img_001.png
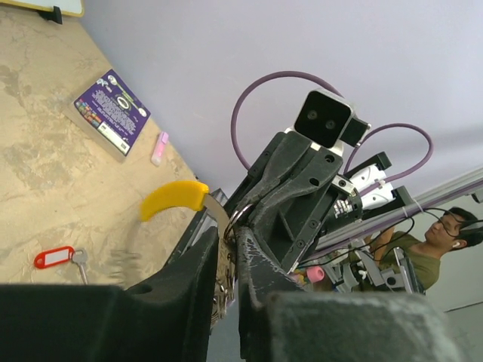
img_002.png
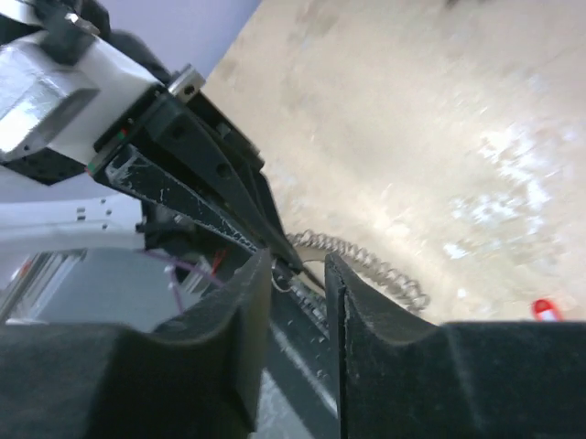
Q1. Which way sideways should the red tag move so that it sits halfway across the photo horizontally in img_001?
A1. Right.

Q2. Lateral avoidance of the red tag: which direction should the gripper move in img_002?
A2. Left.

